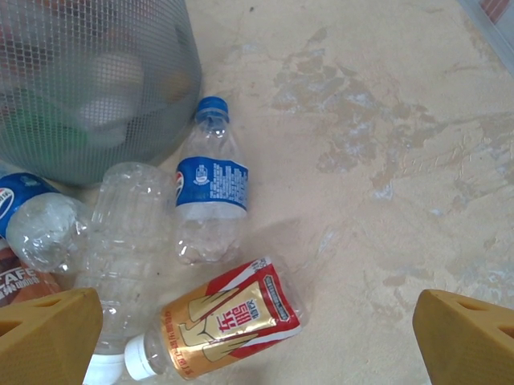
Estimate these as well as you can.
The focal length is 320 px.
**how much do we shift the wrist sideways to center the fingers on the blue-labelled bottle seen at (211, 168)
Write numbers in words.**
Left four centimetres.

**Report the distance the blue-labelled bottle seen at (211, 168) lies ahead of the fingertips along the gripper's heading. Write numbers in words.**
Seventeen centimetres.

